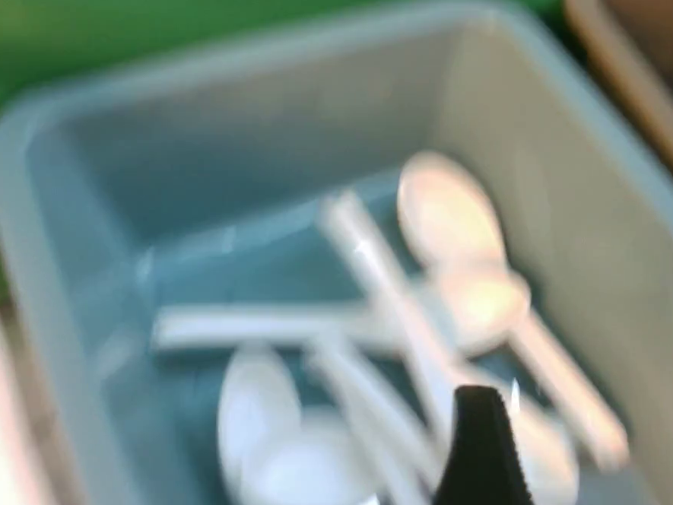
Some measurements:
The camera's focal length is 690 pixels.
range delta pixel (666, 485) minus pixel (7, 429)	0.12 m
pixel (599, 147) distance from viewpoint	0.26 m
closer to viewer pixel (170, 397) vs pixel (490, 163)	pixel (170, 397)
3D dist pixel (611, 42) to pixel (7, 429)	0.27 m
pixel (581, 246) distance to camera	0.28 m
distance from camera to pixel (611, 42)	0.29 m
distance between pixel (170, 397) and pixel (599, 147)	0.19 m
